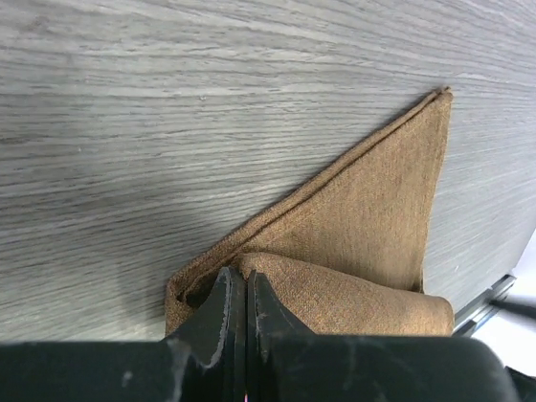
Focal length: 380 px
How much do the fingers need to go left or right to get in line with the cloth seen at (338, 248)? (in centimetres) 5.2 cm right.
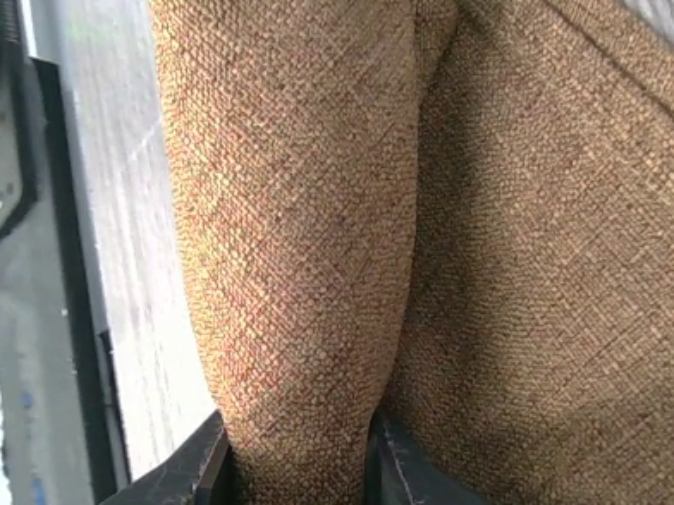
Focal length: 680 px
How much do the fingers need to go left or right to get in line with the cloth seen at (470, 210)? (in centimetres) 3.2 cm right.
